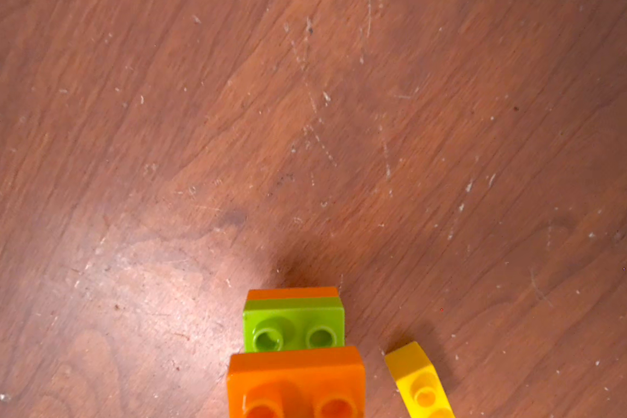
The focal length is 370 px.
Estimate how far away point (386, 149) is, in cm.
14.1
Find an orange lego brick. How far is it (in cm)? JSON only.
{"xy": [297, 393], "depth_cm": 8.6}
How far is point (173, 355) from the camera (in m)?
0.16
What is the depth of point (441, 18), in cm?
13.2
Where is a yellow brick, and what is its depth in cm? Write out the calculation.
Pixel: (410, 365)
Edge pixels: (405, 404), (442, 386)
Span in pixels = sqrt((442 - 405)^2 + (404 - 386)^2) = 41 px
True span ≈ 1.5 cm
Depth = focal length * true span / span in pixels = 370 * 1.5 / 41 = 13.5 cm
